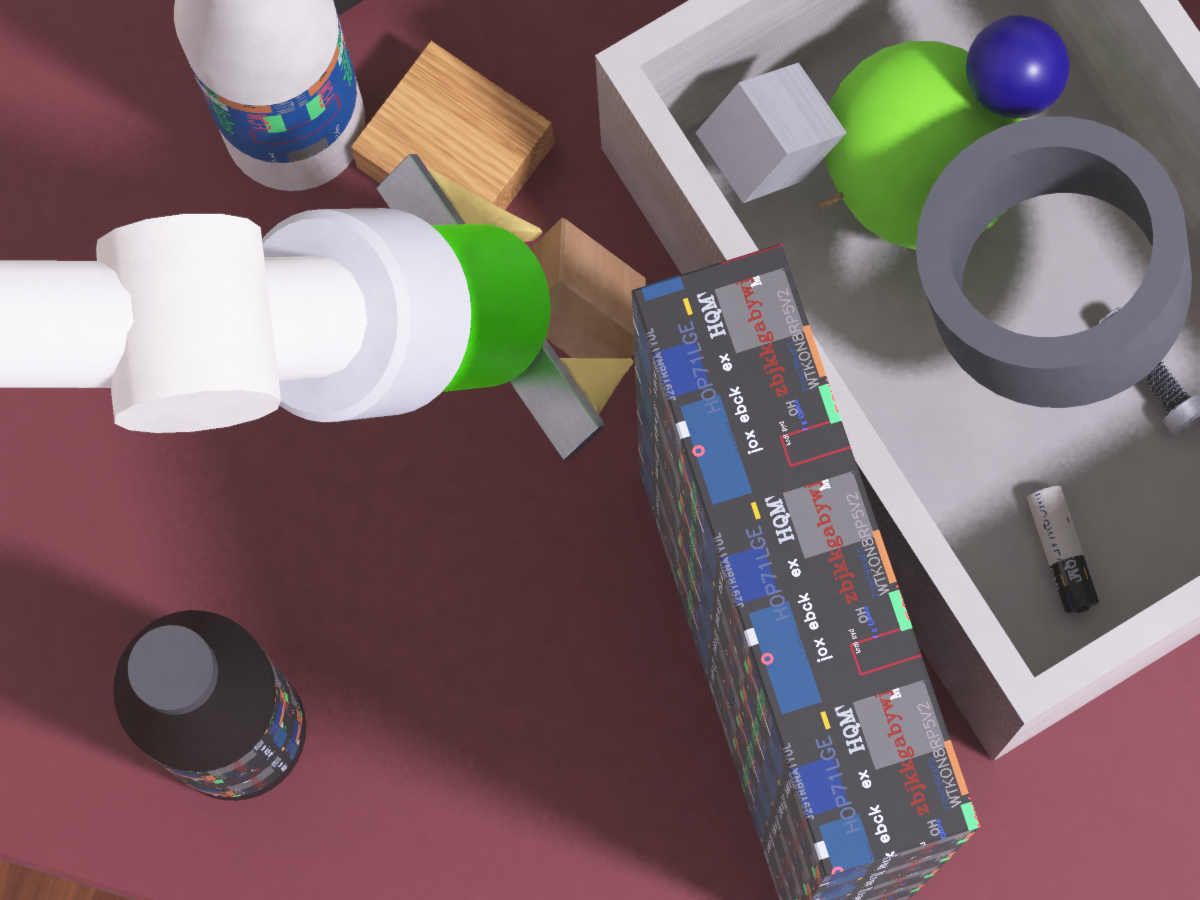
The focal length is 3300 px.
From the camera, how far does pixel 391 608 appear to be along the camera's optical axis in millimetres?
1336

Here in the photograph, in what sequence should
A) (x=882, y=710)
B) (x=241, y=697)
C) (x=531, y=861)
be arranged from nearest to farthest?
(x=882, y=710) < (x=241, y=697) < (x=531, y=861)

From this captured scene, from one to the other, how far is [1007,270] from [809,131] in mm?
120

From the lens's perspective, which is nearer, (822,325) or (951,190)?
(951,190)

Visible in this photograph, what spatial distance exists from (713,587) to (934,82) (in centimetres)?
27.5

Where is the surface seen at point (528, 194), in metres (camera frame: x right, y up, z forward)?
(-0.030, 0.106, 1.370)

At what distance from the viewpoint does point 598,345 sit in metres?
1.248

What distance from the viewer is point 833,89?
54.09 inches

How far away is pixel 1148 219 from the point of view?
124.4cm

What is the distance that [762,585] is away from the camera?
3.398ft

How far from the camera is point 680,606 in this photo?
133.3 centimetres

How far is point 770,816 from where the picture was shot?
1.194 metres

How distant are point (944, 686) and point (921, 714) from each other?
0.301m

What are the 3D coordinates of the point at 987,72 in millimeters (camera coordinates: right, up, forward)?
(148, 145, 1264)

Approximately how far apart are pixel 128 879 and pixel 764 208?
14.80 inches

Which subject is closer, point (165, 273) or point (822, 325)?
point (165, 273)

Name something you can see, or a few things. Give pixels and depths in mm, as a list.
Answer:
- ball [1017,66]: 1259 mm

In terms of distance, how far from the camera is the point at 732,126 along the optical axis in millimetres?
1295
